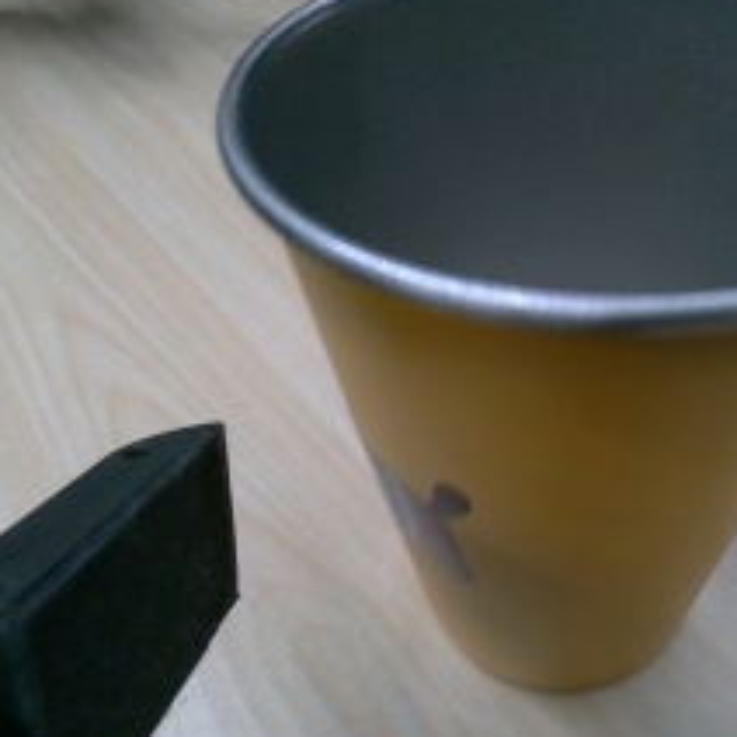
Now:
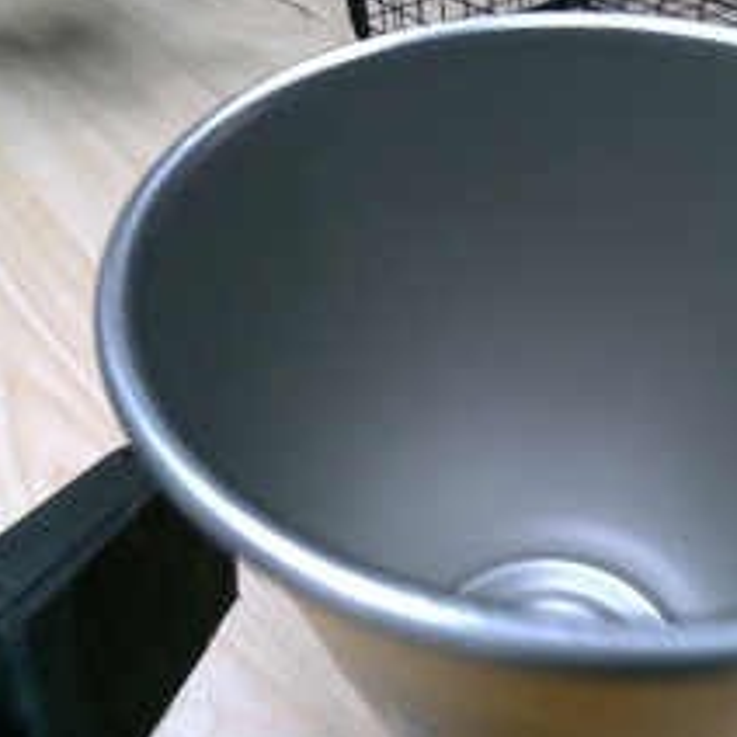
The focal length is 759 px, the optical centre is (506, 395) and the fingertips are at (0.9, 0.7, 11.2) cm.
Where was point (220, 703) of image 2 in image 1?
[260, 580]
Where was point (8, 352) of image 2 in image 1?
[58, 290]
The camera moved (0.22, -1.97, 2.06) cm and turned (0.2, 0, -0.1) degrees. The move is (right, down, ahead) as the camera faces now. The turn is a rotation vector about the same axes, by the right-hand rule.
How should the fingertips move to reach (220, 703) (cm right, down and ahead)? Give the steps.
In image 1: (260, 580)
Lens distortion: small
With the camera's turn undone = (260, 580) rotated by (-0.2, 0, 0.1) degrees = (259, 582)
Disparity in y = 582 - 703 = -121 px
Pixels from centre = 582 - 395 = 187 px
Depth = (focal length * move down - pixels from centre * move ahead) / disparity = (759 * (-1.97) - 187 * 2.06) / (-121) = (-1495.23 - 385.22) / (-121) = -1880.45 / (-121) = 15.5 cm
Right of the camera = (x - centre x) * depth / focal length = (220 - 506) * 15.5 / 759 = -5.8 cm
Down from the camera = (y - centre y) * depth / focal length = (703 - 395) * 15.5 / 759 = 6.3 cm
Offset = (right, down, depth) - fingertips = (-5.8, 6.3, 15.5) - (0.9, 0.7, 11.2) = (-6.7, 5.6, 4.3) cm
If I closed now, would that point be between the fingertips? no
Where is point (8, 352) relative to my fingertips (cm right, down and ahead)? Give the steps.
In image 1: (58, 290)
Lens distortion: small
With the camera's turn undone = (58, 290) rotated by (-0.2, 0, 0.1) degrees = (58, 292)
Disparity in y = 292 - 352 = -60 px
Pixels from centre = 292 - 395 = -103 px
Depth = (focal length * move down - pixels from centre * move ahead) / disparity = (759 * (-1.97) - (-103) * 2.06) / (-60) = (-1495.23 - (-212.18)) / (-60) = -1283.05 / (-60) = 21.4 cm
Right of the camera = (x - centre x) * depth / focal length = (8 - 506) * 21.4 / 759 = -14.0 cm
Down from the camera = (y - centre y) * depth / focal length = (352 - 395) * 21.4 / 759 = -1.2 cm
Offset = (right, down, depth) - fingertips = (-14.0, -1.2, 21.4) - (0.9, 0.7, 11.2) = (-14.9, -1.9, 10.2) cm
If I closed now, would that point be between the fingertips? no
